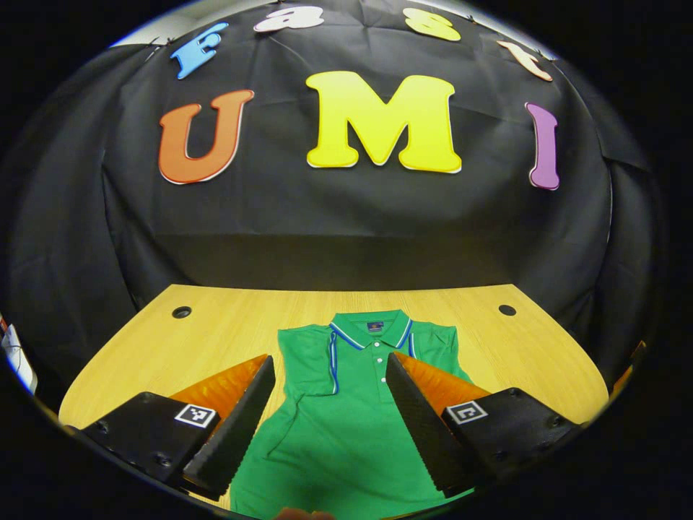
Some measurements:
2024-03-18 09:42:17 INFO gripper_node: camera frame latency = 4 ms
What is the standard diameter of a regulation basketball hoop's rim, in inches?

A regulation basketball rim is 18 inches in diameter.

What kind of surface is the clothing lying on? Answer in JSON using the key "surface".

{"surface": "light wooden table"}

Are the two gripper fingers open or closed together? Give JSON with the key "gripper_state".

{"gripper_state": "open"}

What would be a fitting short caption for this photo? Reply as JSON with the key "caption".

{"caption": "A gripper reaches toward a garment laid out beneath colourful letters"}

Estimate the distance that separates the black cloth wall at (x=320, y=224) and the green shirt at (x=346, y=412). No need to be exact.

I'd say 0.41 metres.

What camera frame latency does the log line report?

The log line reports a camera frame latency of 4 ms.

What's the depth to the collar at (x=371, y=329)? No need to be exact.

The depth is 0.43 metres.

